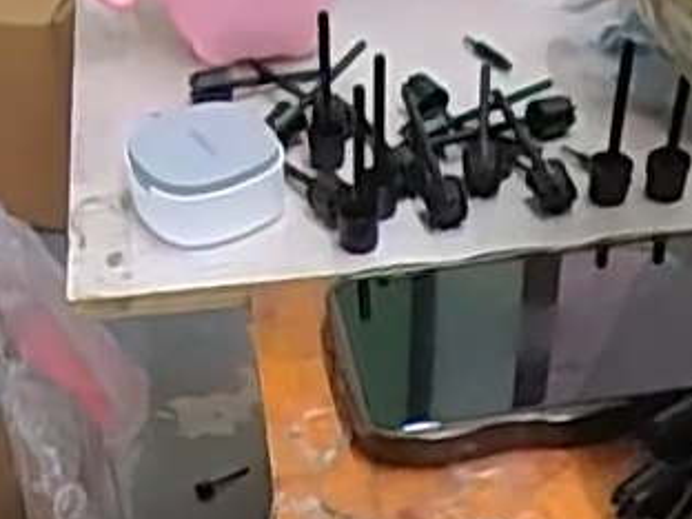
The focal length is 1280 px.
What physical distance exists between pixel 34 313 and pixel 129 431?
6.81 inches

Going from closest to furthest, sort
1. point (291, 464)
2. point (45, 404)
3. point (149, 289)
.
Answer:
point (291, 464) → point (149, 289) → point (45, 404)

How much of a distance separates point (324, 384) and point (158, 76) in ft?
0.656

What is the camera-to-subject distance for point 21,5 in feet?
4.858

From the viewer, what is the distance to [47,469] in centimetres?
73.3

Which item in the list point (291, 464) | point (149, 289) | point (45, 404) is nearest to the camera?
point (291, 464)

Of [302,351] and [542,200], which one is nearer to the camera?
[302,351]

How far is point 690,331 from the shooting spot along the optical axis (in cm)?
56.1

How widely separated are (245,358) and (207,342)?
4.6 cm

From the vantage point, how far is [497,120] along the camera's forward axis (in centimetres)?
50.8

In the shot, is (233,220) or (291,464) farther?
(233,220)

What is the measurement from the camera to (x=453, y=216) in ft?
1.533

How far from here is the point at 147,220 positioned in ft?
1.517

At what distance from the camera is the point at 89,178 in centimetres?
49.7

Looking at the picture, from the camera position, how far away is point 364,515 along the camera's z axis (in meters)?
0.362

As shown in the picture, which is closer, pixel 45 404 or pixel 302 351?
pixel 302 351

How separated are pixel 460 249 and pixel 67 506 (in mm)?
346

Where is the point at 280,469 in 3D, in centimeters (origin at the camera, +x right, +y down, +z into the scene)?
(-1.9, 6.2, 37.5)

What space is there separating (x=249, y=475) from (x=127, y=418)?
0.403m

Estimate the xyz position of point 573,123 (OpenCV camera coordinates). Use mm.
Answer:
(88, -53, 514)

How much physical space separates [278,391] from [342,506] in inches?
2.11

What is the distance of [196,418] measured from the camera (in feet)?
4.522

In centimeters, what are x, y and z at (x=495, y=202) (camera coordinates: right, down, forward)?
(5.5, -2.1, 48.3)
